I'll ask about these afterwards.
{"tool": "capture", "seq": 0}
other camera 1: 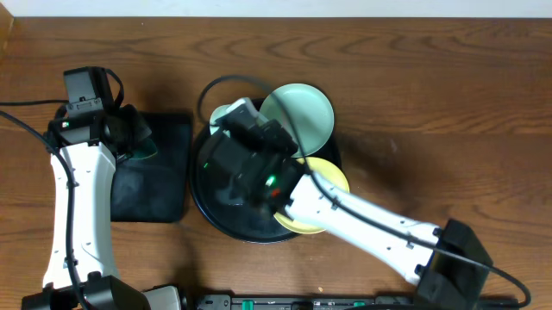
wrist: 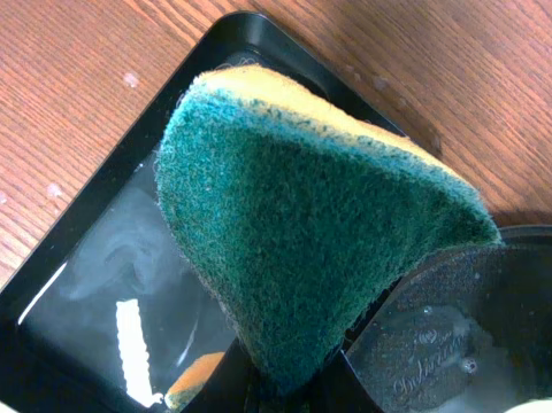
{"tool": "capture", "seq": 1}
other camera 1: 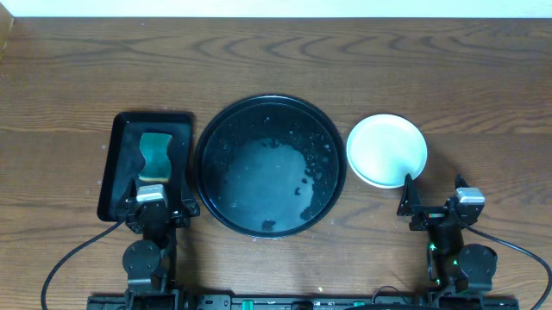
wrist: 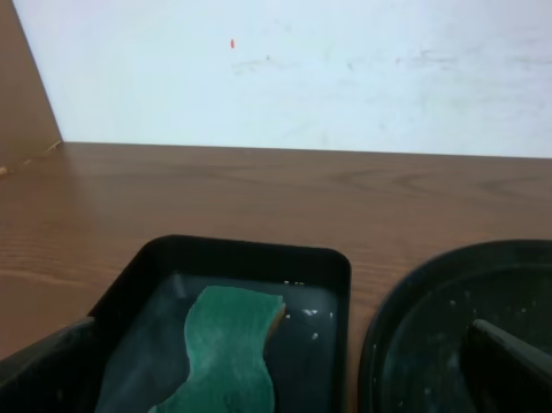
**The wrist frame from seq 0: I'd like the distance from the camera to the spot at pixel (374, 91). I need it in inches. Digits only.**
10.7

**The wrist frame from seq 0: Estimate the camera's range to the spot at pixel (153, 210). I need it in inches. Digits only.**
10.1

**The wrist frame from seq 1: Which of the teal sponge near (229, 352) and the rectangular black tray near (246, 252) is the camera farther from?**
rectangular black tray

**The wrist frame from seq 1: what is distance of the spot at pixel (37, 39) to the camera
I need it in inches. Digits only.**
23.8

